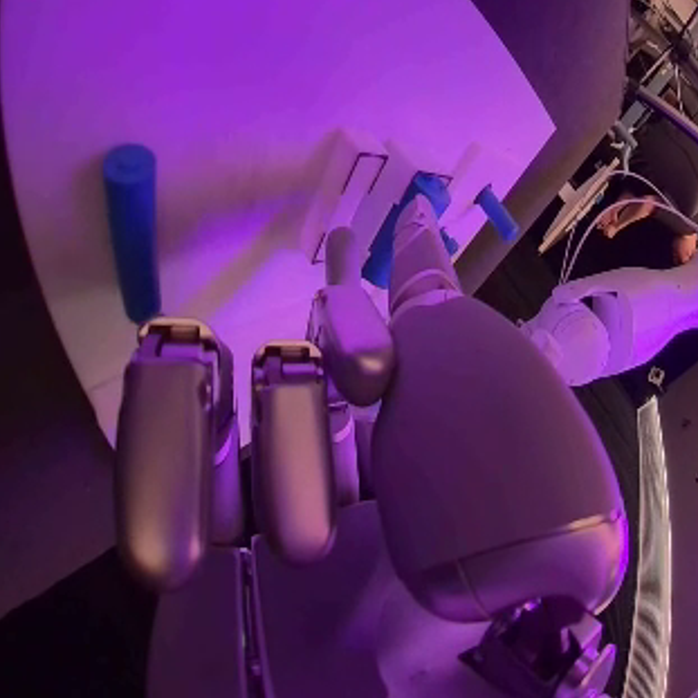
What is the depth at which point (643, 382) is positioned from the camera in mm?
2012

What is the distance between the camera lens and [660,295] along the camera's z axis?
257 mm

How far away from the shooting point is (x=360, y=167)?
0.379 feet

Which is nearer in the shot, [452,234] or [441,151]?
[441,151]

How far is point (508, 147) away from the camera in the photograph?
208 mm

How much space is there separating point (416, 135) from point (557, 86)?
0.175m

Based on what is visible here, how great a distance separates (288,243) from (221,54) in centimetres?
8.4

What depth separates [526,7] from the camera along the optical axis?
0.322ft

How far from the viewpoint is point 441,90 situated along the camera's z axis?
0.121 m

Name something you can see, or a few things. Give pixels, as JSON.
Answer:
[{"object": "bar", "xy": [133, 227]}]

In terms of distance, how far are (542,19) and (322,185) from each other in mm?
155

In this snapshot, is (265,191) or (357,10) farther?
(265,191)

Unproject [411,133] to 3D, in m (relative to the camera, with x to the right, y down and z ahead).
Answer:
(0.029, -0.087, 0.135)

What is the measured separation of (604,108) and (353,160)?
495mm

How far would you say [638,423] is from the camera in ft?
6.574

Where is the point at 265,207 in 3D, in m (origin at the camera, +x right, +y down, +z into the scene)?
(-0.035, -0.046, 0.118)

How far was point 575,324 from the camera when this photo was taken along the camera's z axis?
0.292 metres

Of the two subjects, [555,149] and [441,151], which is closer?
[441,151]
